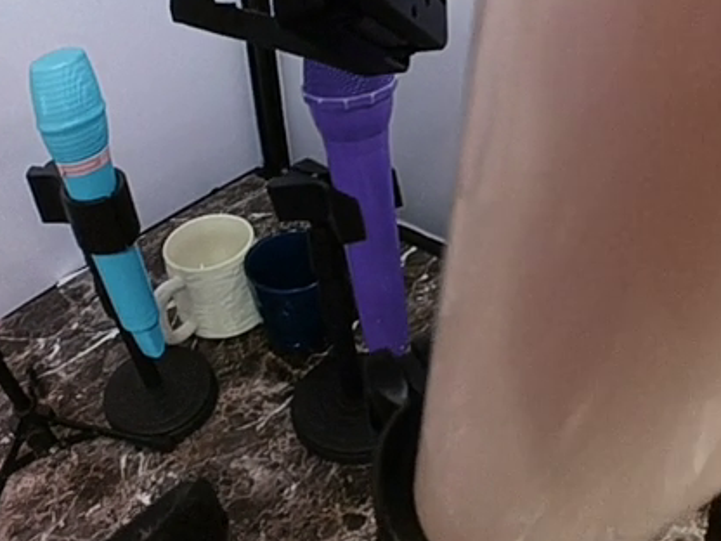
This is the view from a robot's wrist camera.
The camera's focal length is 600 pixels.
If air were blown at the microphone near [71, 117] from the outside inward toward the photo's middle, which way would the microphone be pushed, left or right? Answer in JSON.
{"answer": "right"}

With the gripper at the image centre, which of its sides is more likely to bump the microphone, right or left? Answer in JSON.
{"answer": "left"}

